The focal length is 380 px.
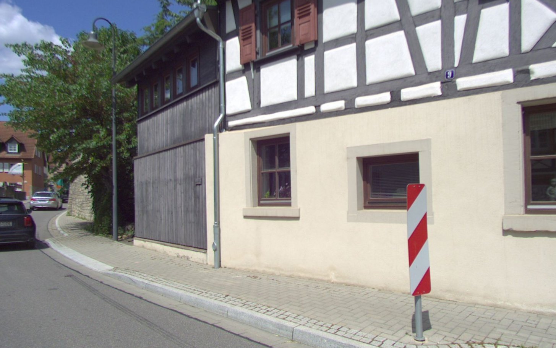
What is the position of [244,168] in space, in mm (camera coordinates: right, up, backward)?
(-600, 92, -6916)

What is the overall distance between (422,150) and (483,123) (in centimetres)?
74

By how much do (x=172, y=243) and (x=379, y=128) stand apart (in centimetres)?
578

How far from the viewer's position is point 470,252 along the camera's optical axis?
4.35 m

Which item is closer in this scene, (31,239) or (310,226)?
(310,226)

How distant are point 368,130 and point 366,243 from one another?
151 centimetres

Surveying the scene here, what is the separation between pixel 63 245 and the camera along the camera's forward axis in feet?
39.1

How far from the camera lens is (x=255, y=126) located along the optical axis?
23.0 ft

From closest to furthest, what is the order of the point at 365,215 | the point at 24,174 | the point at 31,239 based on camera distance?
the point at 365,215 → the point at 31,239 → the point at 24,174

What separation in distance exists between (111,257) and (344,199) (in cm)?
668

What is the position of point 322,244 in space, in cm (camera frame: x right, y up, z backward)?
(68, -104, -575)

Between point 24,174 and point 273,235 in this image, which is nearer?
point 273,235

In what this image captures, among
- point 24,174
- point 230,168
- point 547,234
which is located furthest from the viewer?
point 24,174

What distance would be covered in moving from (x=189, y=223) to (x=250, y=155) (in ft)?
7.68

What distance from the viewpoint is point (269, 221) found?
650 centimetres

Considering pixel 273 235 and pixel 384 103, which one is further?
pixel 273 235

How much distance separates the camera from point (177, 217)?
28.3 feet

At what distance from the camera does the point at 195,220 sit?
315 inches

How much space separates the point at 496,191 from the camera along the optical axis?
14.0 feet

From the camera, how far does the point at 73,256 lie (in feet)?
32.7

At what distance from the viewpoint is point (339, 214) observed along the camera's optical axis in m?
5.57

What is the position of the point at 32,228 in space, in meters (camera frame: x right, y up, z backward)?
(-6.66, -1.43, -10.36)

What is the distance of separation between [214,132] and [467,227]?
4.71 metres
